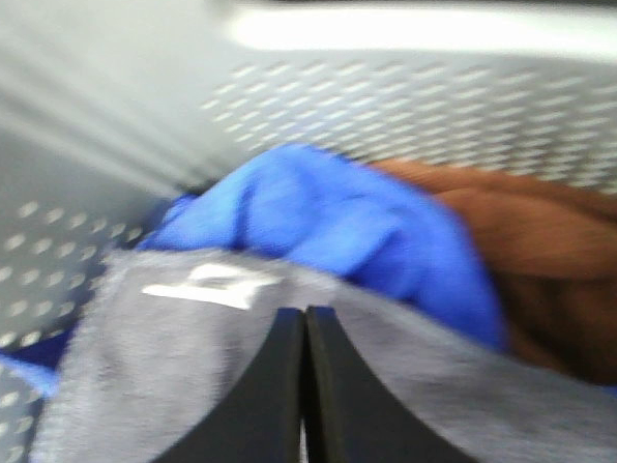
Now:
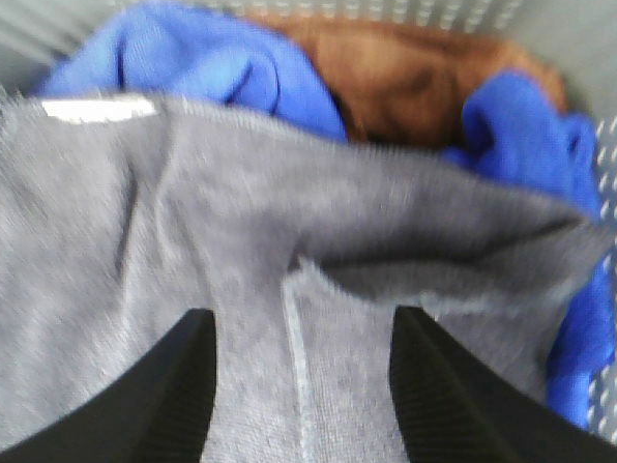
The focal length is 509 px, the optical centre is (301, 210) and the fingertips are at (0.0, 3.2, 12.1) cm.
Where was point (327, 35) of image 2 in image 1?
[486, 198]
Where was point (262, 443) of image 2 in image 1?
out of view
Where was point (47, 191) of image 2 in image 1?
[137, 364]
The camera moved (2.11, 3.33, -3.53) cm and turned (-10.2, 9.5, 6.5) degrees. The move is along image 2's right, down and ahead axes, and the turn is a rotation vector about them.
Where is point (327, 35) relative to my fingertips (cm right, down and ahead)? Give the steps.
Match in image 1: (486, 198)
Lens distortion: small
Without the rotation = (486, 198) rotated by (10.2, -9.5, -6.5) degrees = (391, 93)
Shift in x = 391 − 327 = 64 px
Pixels from centre = 391 − 301 = 90 px
Depth = (focal length × move right − pixels from centre × move ahead) ÷ shift = (509 × 2.11 − 90 × (-3.53)) ÷ 64 = (1073.99 − (-317.7)) ÷ 64 = 1391.69 ÷ 64 = 21.7 cm
Right of the camera = (x − centre x) × depth ÷ focal length = (327 − 301) × 21.7 ÷ 509 = 1.1 cm
Down from the camera = (y − centre y) × depth ÷ focal length = (35 − 210) × 21.7 ÷ 509 = -7.5 cm
Offset = (right, down, depth) − fingertips = (1.1, -7.5, 21.7) − (0.0, 3.2, 12.1) = (1.1, -10.7, 9.6) cm
Between the fingers? no
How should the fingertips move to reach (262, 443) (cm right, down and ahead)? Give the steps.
Match in image 1: out of view, so can't triangulate
Depth by eye ≈ 18.9 cm
Right of the camera = (x − centre x) × depth ÷ focal length = (262 − 301) × 18.9 ÷ 509 = -1.4 cm
Down from the camera = (y − centre y) × depth ÷ focal length = (443 − 210) × 18.9 ÷ 509 = 8.7 cm
Offset = (right, down, depth) − fingertips = (-1.4, 8.7, 18.9) − (0.0, 3.2, 12.1) = (-1.4, 5.5, 6.8) cm
Between the fingers? no
